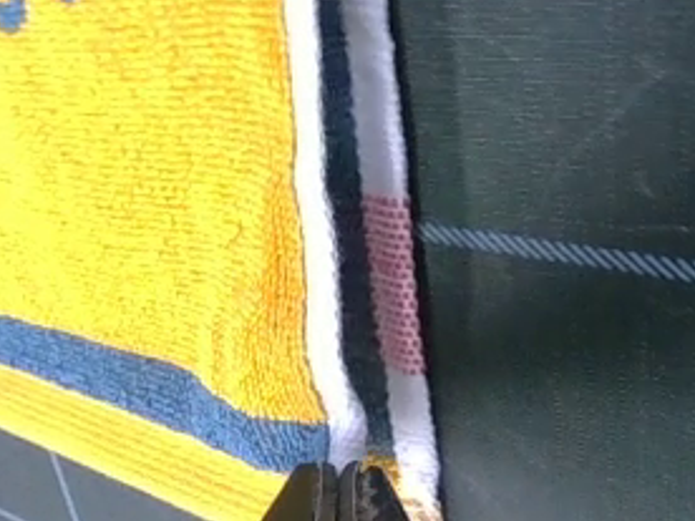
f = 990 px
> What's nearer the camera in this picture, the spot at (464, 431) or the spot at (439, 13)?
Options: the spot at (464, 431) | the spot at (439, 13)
the spot at (439, 13)
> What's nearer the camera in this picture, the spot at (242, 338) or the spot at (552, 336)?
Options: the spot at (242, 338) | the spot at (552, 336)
the spot at (552, 336)
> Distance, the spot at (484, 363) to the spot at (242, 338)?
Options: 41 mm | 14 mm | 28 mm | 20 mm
41 mm
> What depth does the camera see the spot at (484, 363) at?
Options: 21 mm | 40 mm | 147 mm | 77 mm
147 mm
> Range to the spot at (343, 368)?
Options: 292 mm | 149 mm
149 mm
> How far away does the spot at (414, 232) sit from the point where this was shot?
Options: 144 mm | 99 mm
144 mm
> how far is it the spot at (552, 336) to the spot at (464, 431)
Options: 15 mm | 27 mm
27 mm
